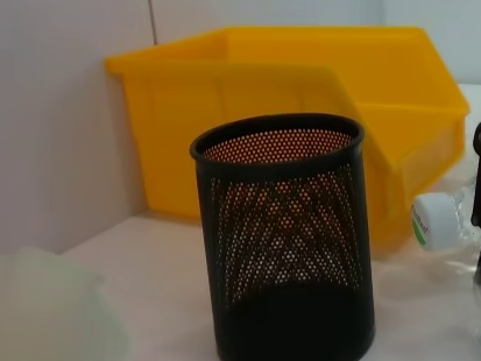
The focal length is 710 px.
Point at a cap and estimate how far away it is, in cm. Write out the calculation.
Location: (433, 220)
Opposite edges: (430, 192), (441, 250)
Apparent span = √((441 - 430)² + (250 - 192)²) = 59 px
Physical span ≈ 3.1 cm
Distance from the camera = focal length × physical span / apparent span = 710 × 3.1 / 59 = 37.3 cm
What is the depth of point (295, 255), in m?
0.31
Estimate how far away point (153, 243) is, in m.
0.47
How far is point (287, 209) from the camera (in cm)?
29.9
